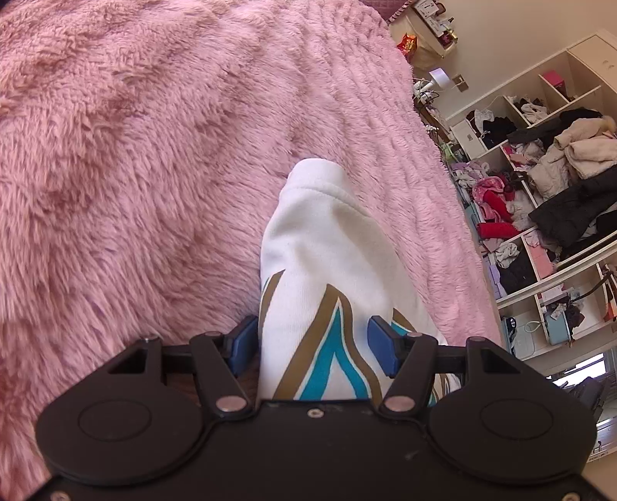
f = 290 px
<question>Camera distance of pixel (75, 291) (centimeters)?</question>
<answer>8.0</answer>
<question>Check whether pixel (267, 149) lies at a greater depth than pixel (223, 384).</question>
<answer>yes</answer>
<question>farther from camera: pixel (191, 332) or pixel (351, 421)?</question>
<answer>pixel (191, 332)</answer>
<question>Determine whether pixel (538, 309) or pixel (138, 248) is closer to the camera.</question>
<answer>pixel (138, 248)</answer>
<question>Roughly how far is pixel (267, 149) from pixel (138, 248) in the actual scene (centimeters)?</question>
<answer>11.8</answer>
